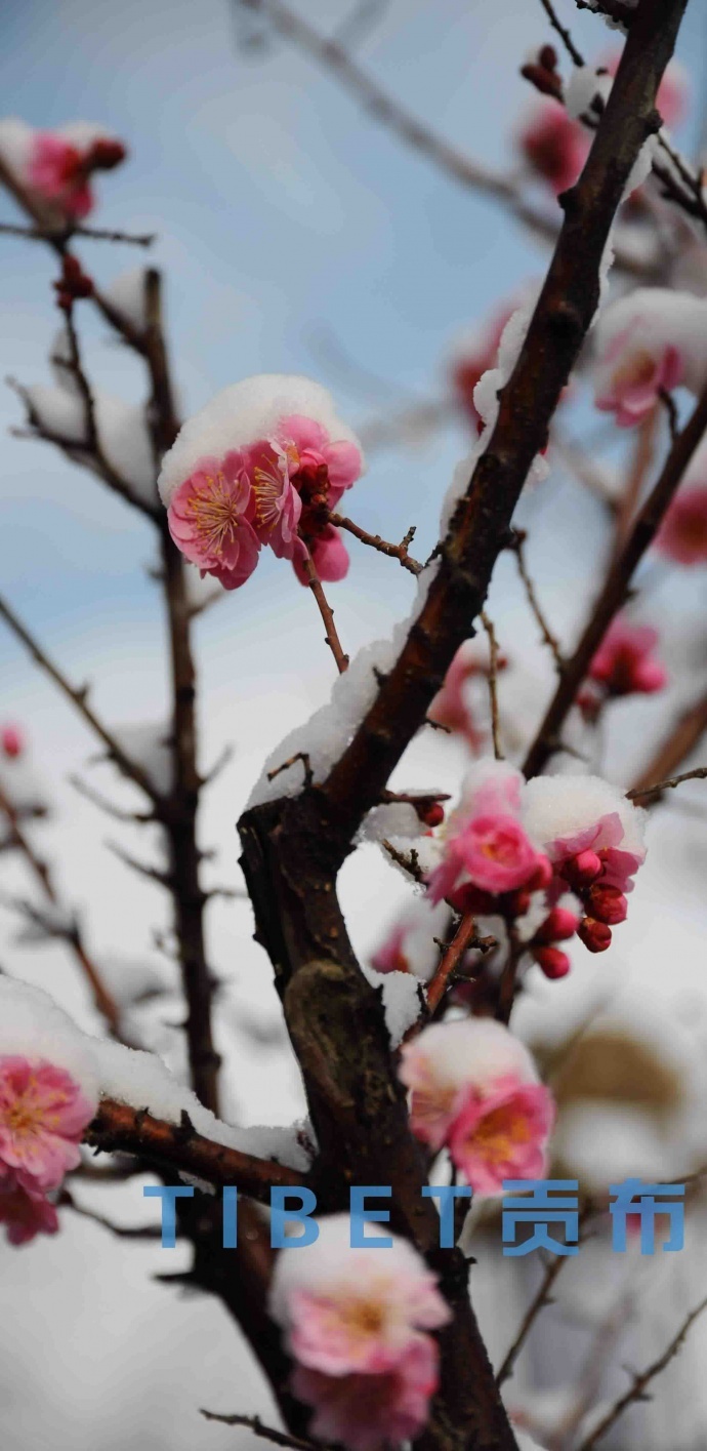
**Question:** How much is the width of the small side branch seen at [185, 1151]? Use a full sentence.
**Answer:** The breadth of the small side branch seen at [185, 1151] is about 1.1 cm.

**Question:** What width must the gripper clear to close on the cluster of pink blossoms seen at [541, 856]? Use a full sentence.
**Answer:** The width of the cluster of pink blossoms seen at [541, 856] is 4.2 cm.

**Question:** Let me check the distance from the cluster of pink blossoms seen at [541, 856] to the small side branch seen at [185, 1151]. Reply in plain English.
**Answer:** Straight-line distance, the cluster of pink blossoms seen at [541, 856] to the small side branch seen at [185, 1151]: 10.6 cm.

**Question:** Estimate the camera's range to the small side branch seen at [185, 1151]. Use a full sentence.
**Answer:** The distance from the camera to the small side branch seen at [185, 1151] comes out to 32.7 cm.

